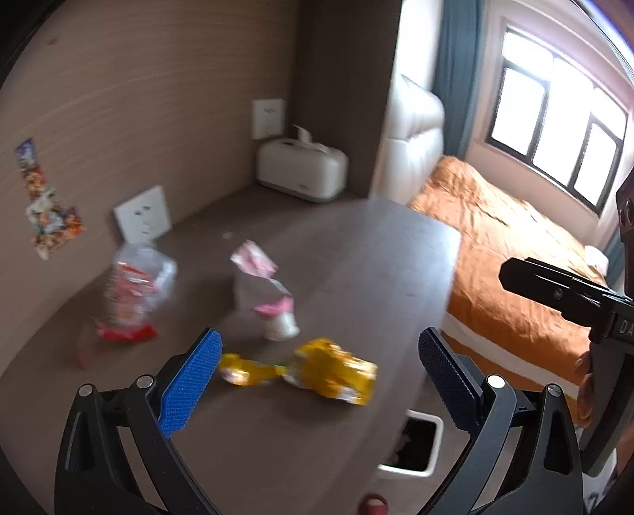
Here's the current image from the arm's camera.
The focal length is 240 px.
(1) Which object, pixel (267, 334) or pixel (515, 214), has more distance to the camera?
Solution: pixel (515, 214)
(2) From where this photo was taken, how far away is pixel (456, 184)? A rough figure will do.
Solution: 135cm
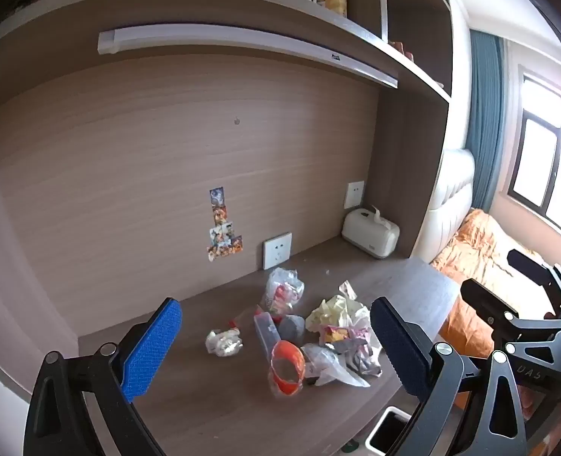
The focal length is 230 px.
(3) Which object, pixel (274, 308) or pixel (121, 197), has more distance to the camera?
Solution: pixel (274, 308)
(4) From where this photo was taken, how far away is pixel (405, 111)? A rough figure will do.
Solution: 55cm
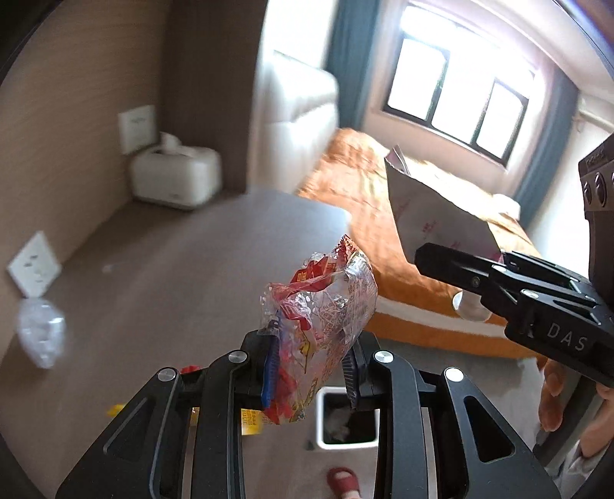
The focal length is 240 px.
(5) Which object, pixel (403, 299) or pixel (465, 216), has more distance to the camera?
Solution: pixel (403, 299)
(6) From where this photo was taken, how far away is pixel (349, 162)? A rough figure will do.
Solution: 142cm
